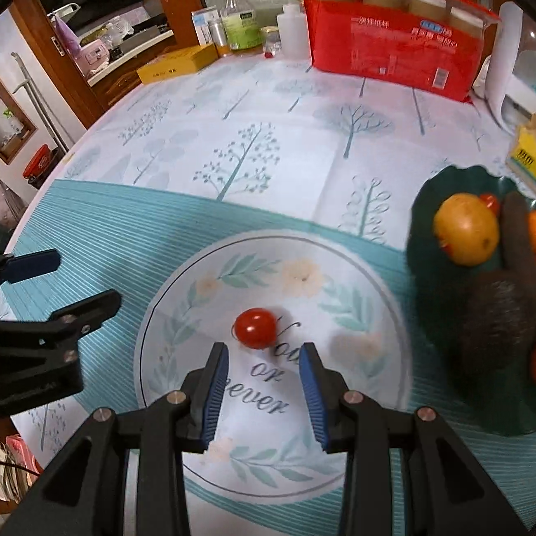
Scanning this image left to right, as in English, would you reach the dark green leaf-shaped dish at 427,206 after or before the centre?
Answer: After
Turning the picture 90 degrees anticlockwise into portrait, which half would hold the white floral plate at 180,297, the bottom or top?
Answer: Bottom
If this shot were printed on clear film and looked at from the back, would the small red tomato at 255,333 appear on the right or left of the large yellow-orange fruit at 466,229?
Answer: Right
